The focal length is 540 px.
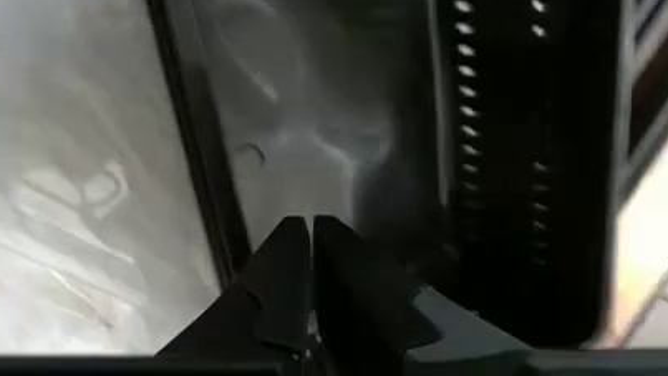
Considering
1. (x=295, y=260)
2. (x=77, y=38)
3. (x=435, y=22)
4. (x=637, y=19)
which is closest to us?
(x=295, y=260)

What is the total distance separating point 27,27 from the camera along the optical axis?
12.5cm

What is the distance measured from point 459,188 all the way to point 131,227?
0.12 m

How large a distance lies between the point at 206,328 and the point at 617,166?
0.461 feet

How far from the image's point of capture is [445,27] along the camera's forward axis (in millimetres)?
183

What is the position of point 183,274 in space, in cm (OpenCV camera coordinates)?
(-4.8, 2.7, 16.8)

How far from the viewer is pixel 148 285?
16.3cm

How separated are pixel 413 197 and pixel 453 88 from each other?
0.04m

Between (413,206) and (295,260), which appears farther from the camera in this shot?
(413,206)

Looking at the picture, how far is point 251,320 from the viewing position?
64 mm

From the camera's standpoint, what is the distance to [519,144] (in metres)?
0.18

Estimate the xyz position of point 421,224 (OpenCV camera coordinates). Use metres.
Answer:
(0.032, 0.013, 0.208)

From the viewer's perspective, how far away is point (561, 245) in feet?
0.61

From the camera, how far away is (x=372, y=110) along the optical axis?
0.602ft

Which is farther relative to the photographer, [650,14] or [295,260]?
[650,14]

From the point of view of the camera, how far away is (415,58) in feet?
0.61

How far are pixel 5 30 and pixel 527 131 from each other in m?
0.15

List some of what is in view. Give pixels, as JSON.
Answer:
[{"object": "black mesh basket", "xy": [489, 58]}]
